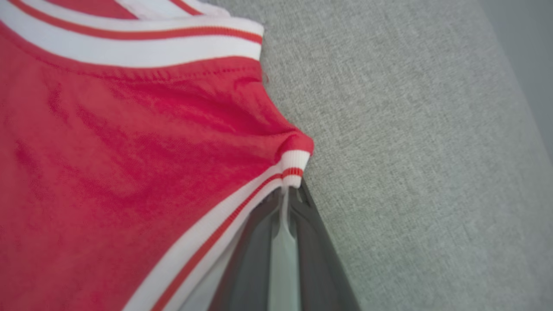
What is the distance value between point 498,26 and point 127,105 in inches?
8.50

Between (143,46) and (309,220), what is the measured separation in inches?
3.57

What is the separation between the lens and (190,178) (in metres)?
0.09

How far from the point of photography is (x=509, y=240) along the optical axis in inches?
4.58

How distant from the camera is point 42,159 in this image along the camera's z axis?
0.255 ft

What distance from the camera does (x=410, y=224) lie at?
0.342 feet

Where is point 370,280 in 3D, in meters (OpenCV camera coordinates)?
(0.045, 0.060, 0.100)

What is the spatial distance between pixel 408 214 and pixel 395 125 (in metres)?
0.04

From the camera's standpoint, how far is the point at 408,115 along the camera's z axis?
10.7cm

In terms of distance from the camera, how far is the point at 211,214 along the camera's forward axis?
3.38 inches

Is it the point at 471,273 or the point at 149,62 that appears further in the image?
the point at 471,273

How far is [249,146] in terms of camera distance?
0.09 metres

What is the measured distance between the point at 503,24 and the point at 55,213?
263 millimetres

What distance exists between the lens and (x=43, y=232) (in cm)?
7.7

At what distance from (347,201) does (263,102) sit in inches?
2.34

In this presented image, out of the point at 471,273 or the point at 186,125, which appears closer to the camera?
the point at 186,125

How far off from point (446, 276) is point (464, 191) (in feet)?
0.15

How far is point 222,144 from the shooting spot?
3.43 inches

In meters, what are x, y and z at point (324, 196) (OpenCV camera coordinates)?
(0.022, 0.019, 0.098)

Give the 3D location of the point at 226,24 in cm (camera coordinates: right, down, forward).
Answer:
(-2.0, -5.3, 8.5)

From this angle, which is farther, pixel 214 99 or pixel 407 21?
pixel 407 21
